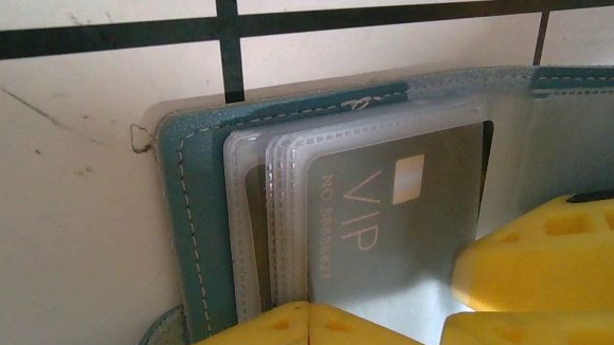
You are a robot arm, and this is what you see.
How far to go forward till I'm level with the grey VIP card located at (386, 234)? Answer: 10 mm
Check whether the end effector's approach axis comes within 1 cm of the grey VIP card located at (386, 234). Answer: No
